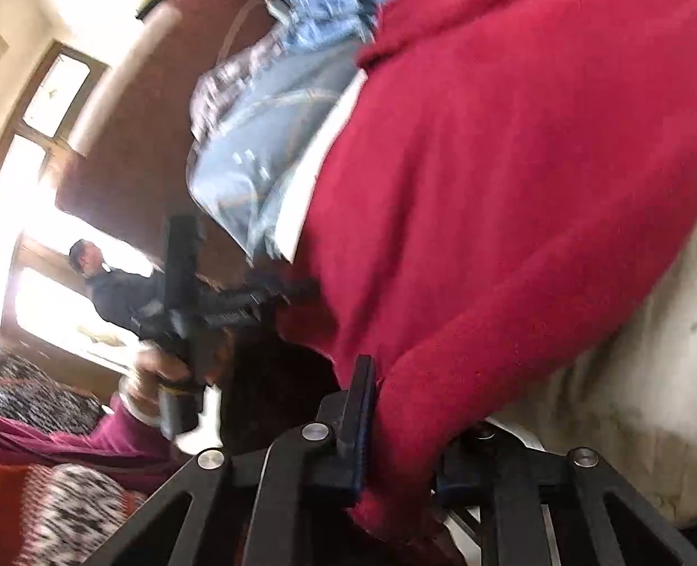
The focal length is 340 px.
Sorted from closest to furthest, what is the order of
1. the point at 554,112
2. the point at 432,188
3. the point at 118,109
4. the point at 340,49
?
the point at 554,112 < the point at 432,188 < the point at 340,49 < the point at 118,109

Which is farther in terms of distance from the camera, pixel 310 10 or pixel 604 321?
pixel 310 10

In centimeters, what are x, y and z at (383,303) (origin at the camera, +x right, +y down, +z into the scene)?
(2.0, 1.2, 19.6)

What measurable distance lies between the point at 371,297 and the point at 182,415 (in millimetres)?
203

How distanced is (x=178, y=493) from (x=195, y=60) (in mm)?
886

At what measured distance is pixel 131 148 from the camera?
2.150 ft

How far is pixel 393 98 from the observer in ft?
0.795

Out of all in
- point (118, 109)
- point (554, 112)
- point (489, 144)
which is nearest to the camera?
point (554, 112)

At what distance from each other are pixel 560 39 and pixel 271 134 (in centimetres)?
48.6

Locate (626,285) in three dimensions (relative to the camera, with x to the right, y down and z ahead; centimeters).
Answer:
(7.0, 0.1, 6.6)

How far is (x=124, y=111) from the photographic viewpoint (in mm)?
615

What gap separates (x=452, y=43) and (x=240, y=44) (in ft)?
2.298

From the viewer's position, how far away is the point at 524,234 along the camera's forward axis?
0.401 ft

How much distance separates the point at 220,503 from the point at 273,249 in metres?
0.371

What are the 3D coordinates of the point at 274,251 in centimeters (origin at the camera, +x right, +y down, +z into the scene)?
(-9.0, -3.7, 40.8)

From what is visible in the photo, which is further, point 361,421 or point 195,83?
point 195,83

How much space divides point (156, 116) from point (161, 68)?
0.124 meters

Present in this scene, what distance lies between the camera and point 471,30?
18.3 cm

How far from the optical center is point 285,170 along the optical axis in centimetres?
50.9

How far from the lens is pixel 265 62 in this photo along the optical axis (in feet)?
1.931

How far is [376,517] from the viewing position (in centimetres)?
7.9

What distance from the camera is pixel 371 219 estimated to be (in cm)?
21.4

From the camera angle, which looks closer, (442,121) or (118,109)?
(442,121)
